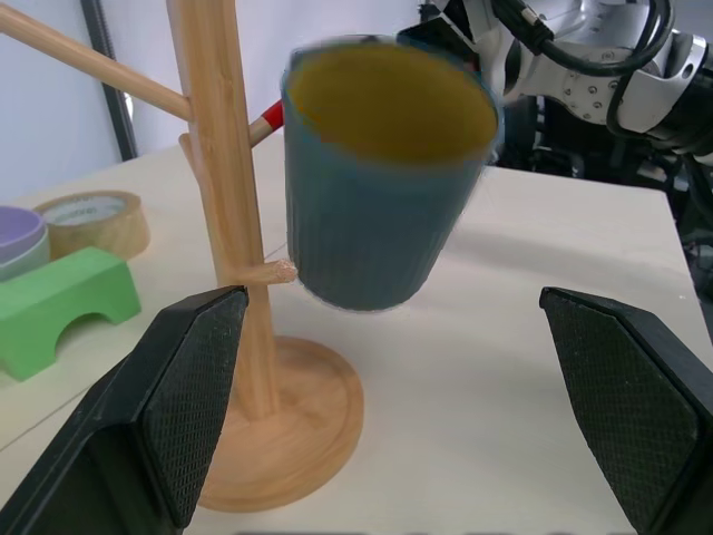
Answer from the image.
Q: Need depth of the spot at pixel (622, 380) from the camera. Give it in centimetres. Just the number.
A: 7.2
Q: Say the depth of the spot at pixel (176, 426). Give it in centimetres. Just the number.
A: 6.5
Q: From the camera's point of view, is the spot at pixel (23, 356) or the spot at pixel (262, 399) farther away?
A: spot at pixel (23, 356)
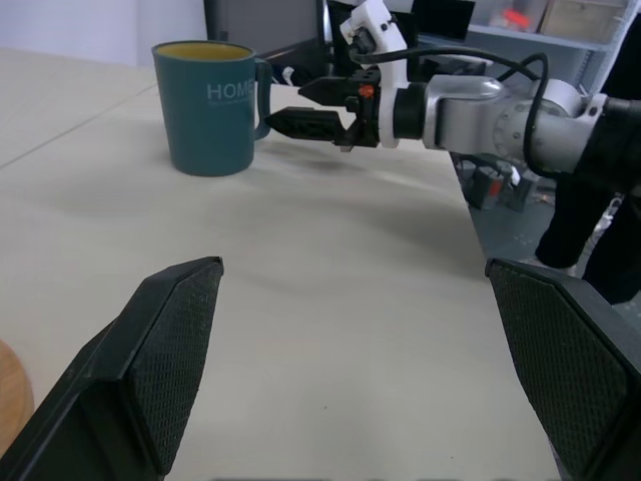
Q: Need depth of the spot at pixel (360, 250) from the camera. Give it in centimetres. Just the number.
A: 28.3
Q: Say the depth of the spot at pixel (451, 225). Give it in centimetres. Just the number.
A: 32.3
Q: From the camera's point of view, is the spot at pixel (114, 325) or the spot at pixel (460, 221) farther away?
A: spot at pixel (460, 221)
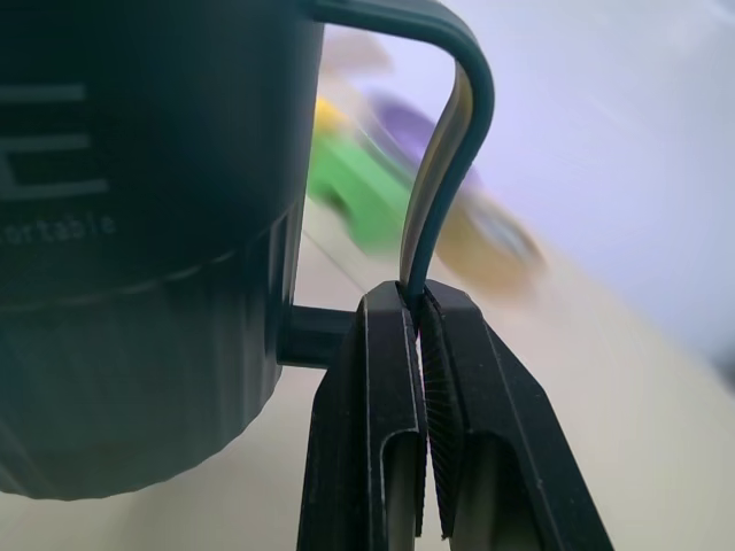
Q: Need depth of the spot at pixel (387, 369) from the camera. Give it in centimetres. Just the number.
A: 6.5
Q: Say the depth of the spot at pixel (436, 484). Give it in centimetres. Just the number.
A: 6.7
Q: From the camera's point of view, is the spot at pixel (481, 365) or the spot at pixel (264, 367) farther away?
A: spot at pixel (264, 367)
